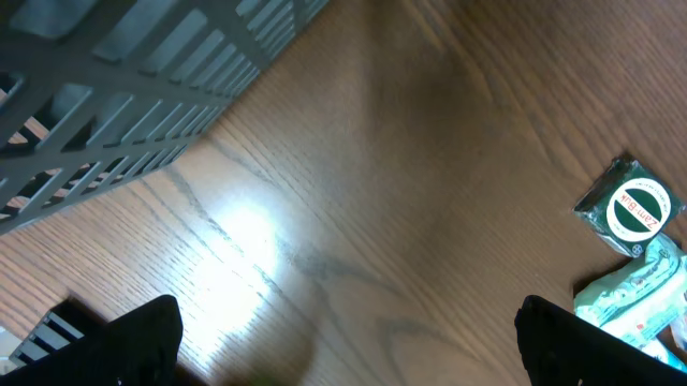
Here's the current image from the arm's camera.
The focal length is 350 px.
[request] How far does the hand have to reach forward to get level with the green Zam-Buk box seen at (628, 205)?
[reply] 192 mm
[request] How far left/right must the TCP travel to sit in line with the green Zam-Buk box?
[reply] 243 mm right
